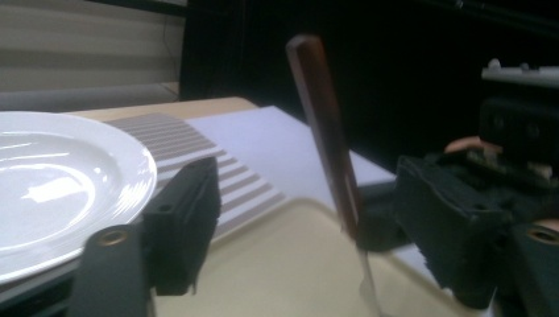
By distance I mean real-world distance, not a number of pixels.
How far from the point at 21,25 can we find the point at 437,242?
154.3 centimetres

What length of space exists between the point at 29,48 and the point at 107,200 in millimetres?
1310

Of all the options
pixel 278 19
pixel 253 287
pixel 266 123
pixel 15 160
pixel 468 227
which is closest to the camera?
pixel 468 227

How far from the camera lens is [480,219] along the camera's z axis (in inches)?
2.77

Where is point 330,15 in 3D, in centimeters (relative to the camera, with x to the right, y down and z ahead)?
(18.3, -51.8, 103.0)

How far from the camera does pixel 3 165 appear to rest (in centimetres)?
26.5

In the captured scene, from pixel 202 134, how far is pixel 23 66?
1209mm

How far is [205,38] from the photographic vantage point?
1.35 m

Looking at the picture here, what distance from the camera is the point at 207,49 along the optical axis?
1377mm

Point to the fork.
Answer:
(326, 144)

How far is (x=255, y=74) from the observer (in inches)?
51.19

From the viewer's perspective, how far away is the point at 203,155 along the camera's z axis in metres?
0.39

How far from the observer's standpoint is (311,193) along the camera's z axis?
15.23 inches

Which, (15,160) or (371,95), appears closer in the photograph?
(15,160)

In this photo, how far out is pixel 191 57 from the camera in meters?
1.40

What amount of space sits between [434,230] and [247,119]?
1.546 ft

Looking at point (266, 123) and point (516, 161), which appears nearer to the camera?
point (516, 161)

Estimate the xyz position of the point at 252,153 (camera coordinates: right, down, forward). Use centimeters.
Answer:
(-4.1, -0.7, 43.2)
